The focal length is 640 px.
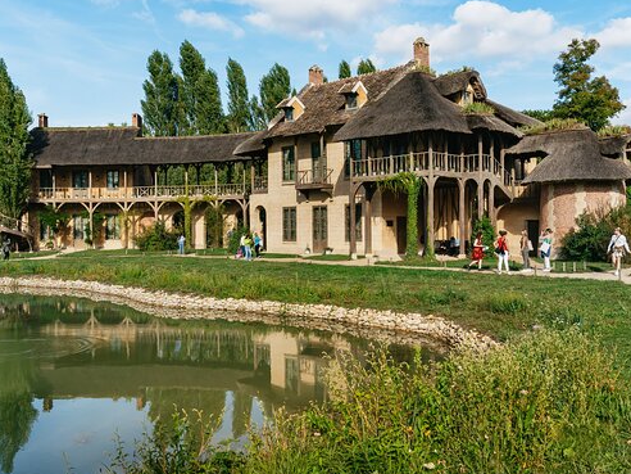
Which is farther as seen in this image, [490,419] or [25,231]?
[25,231]

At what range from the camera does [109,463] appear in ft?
28.5

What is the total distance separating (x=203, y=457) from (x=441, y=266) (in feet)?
58.4

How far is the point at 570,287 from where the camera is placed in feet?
58.9

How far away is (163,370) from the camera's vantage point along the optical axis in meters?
14.2

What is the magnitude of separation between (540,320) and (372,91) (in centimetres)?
2056

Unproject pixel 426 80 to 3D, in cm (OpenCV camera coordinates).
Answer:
(521, -737, 3022)

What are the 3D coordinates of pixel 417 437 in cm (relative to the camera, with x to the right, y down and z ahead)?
(108, 212, 687)

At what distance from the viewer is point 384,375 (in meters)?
8.18

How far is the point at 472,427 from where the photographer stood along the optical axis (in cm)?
683

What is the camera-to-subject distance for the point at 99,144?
43.2m

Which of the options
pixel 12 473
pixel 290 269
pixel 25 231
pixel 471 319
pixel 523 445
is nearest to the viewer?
pixel 523 445

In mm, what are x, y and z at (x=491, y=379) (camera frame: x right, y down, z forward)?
(1966, 1589, 7275)

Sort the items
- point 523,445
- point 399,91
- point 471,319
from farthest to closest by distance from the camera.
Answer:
point 399,91, point 471,319, point 523,445

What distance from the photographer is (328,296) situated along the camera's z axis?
19.7 metres

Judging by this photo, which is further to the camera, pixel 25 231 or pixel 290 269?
pixel 25 231

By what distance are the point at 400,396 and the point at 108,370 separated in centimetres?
866

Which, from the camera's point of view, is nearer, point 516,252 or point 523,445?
point 523,445

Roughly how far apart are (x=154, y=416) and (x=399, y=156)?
771 inches

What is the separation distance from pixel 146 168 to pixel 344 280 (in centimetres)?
2834

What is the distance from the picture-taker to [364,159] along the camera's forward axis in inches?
1164

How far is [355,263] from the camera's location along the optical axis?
26971 mm

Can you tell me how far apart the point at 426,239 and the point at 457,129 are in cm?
490
